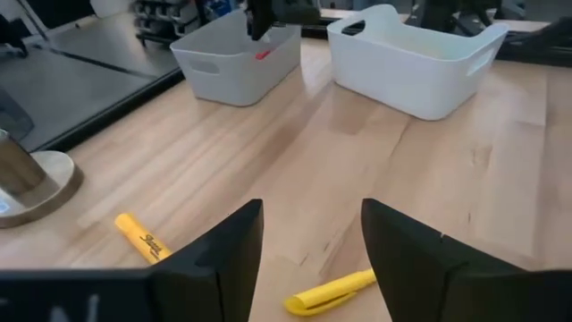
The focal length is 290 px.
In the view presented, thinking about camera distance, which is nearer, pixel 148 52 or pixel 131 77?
pixel 131 77

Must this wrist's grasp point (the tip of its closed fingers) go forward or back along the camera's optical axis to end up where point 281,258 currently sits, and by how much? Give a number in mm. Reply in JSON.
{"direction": "forward", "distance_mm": 135}

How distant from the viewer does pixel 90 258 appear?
264mm

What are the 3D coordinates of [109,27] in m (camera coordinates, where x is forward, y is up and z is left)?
(4.002, 1.908, 2.497)

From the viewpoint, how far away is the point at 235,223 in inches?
3.29

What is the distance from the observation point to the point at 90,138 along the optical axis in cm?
41.9

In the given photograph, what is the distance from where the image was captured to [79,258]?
26.5 cm

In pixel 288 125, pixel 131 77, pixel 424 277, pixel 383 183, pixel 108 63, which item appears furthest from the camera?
pixel 108 63

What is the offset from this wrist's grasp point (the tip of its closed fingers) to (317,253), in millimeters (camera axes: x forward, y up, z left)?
(134, -56, -15)

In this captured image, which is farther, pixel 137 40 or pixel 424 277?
pixel 137 40

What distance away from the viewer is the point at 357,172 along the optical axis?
30.9cm

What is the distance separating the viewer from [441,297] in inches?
2.38

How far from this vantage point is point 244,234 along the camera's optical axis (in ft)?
0.252

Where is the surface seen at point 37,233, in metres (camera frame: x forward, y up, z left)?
(0.293, -0.072, 0.256)

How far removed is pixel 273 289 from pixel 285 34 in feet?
1.434

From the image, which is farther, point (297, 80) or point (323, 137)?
point (297, 80)

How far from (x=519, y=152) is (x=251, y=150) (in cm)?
29.4

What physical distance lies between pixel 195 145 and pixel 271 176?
0.123 meters

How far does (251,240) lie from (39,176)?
0.358 meters

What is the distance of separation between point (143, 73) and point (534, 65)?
3055mm

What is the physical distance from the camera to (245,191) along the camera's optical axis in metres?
0.306

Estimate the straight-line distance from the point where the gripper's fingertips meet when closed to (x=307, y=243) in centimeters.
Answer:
15.1

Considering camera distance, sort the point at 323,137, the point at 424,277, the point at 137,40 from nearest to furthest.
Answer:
the point at 424,277, the point at 323,137, the point at 137,40

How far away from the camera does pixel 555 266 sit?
214 millimetres

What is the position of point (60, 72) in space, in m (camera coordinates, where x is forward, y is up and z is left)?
(3.084, 0.990, 2.454)

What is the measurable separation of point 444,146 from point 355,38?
173 mm

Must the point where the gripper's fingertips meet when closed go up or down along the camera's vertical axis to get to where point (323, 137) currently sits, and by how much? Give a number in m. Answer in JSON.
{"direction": "up", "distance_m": 0.052}
